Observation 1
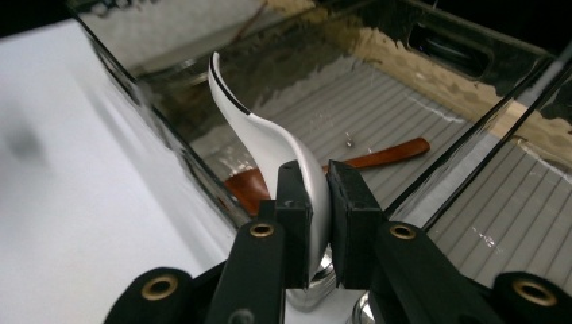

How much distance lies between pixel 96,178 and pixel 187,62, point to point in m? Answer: 0.127 m
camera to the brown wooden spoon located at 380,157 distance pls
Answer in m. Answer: 0.244 m
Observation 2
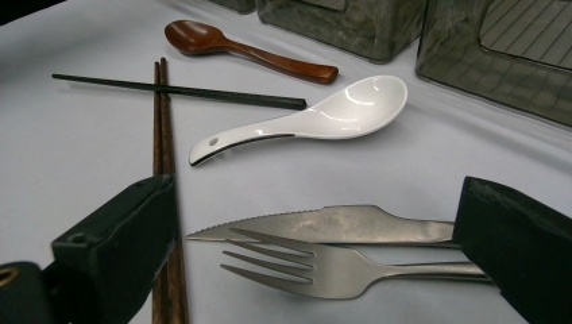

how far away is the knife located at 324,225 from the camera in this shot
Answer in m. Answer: 0.140 m
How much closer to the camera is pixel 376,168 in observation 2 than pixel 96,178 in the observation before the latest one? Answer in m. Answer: 0.086 m
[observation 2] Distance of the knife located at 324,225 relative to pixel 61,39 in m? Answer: 0.404 m
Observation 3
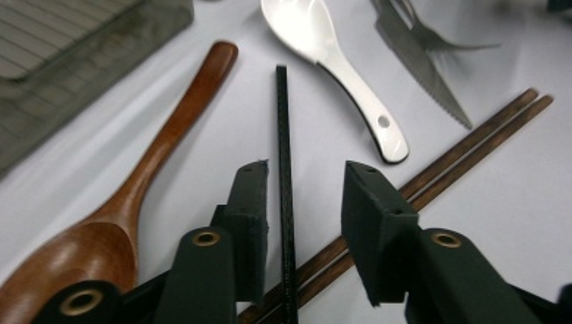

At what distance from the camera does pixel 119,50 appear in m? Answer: 0.155 m
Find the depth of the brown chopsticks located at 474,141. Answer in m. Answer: 0.167 m
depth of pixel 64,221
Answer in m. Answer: 0.123 m
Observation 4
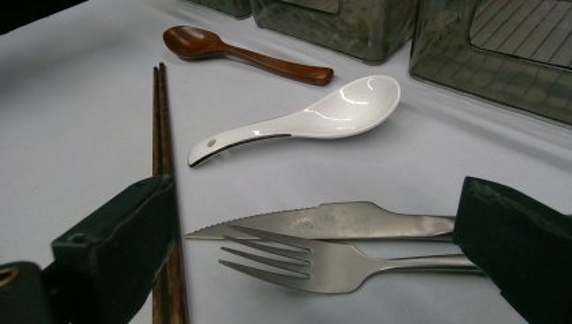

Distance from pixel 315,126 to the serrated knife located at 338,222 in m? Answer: 0.061 m
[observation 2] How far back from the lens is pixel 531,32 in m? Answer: 0.204 m
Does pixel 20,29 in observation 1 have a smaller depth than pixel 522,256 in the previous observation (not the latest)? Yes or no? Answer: No
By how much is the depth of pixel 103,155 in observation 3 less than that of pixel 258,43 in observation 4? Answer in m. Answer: 0.134 m
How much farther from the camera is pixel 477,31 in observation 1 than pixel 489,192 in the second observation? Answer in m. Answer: 0.181 m
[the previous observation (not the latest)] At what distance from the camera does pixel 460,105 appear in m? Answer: 0.187 m
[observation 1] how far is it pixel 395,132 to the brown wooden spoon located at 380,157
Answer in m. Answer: 0.044 m
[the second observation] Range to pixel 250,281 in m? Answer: 0.131 m
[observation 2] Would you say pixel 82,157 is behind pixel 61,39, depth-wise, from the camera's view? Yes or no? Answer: No
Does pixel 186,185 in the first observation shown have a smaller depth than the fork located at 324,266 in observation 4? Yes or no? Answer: No
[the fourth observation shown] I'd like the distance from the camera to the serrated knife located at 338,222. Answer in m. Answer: 0.141 m
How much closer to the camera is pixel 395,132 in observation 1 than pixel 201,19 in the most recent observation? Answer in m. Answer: 0.065 m
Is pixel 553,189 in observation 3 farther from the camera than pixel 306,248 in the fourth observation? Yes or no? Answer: Yes
